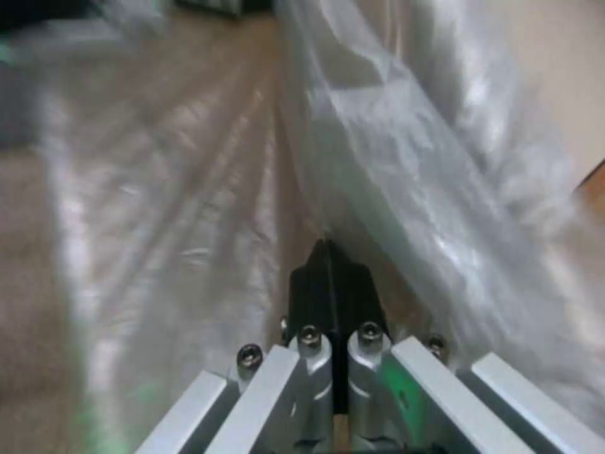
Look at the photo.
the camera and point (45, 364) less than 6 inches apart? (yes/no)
No
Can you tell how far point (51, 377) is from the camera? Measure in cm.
Looks like 36.6 centimeters.
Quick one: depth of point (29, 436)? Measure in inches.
13.8 inches from the camera.
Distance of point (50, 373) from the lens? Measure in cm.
36.7 centimeters, roughly.
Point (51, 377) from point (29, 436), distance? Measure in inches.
Around 1.9 inches.
